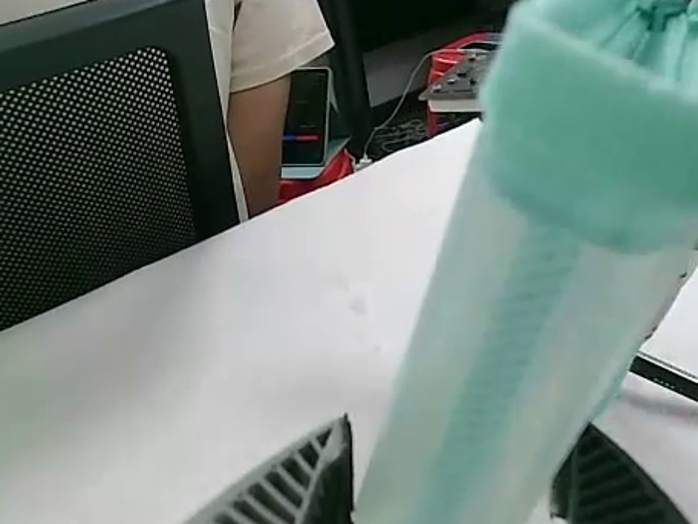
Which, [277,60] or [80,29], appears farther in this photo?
[277,60]

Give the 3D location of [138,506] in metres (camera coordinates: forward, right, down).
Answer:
(0.285, -0.086, 0.100)

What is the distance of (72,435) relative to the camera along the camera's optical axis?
330 millimetres

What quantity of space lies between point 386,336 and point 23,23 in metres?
0.24

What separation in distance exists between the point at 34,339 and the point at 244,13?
1.050 ft

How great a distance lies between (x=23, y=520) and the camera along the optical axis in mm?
291

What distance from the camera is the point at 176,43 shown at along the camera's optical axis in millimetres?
415

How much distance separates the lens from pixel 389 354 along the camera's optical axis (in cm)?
33.5

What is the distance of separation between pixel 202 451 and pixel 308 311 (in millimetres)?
101

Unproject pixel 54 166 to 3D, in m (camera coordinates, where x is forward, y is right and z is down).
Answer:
(0.421, -0.171, -0.055)

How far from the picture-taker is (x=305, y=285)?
0.40 metres

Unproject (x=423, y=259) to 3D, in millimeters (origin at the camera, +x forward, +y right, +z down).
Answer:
(399, 43, -1)

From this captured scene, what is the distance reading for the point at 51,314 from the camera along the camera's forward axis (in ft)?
1.39

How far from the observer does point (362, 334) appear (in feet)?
1.15

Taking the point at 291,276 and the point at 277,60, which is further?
the point at 277,60

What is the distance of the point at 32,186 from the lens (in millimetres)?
421

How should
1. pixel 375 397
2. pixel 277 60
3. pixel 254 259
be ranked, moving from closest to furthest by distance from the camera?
1. pixel 375 397
2. pixel 254 259
3. pixel 277 60

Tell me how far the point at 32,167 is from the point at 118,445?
0.602ft

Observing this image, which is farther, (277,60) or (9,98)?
(277,60)

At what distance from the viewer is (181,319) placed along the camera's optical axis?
39.4cm

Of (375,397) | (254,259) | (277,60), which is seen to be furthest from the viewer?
(277,60)

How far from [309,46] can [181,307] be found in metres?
0.32

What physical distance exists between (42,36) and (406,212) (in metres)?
0.22
